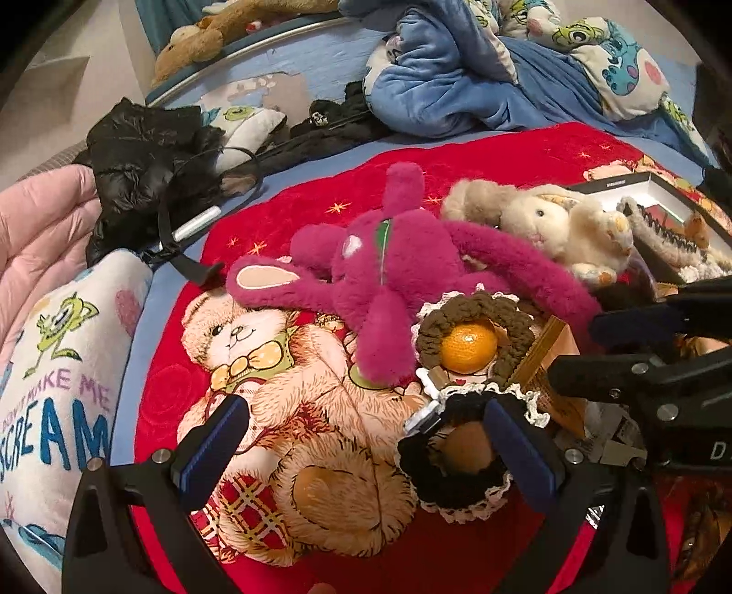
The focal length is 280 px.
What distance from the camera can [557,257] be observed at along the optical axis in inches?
6.44

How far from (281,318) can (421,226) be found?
0.14 m

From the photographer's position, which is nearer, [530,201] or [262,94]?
[530,201]

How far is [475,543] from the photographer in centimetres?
9.0

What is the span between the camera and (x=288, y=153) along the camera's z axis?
64.6 cm

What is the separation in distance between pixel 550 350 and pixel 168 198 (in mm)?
692

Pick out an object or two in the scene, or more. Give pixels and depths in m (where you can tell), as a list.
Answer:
- red bear-print blanket [503,151]: 0.386 m
- black jacket [147,160]
- magenta plush rabbit [394,274]: 0.163 m
- black lace-edged scrunchie [453,485]
- blue blanket [458,82]: 0.477 m
- brown scrunchie [476,311]: 0.144 m

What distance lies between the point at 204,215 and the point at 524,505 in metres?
0.70

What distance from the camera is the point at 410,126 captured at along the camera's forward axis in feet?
1.70

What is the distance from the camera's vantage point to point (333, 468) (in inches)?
5.29

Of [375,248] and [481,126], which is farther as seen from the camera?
[481,126]

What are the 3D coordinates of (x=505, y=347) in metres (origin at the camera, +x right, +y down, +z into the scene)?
(0.080, 0.019, 0.147)

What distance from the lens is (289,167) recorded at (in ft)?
2.16

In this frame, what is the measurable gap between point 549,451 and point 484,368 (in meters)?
0.09

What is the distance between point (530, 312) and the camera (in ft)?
0.52

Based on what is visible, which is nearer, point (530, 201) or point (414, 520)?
point (414, 520)

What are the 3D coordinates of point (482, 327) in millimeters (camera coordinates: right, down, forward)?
(66, 8, 149)

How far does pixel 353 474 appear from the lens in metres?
0.13
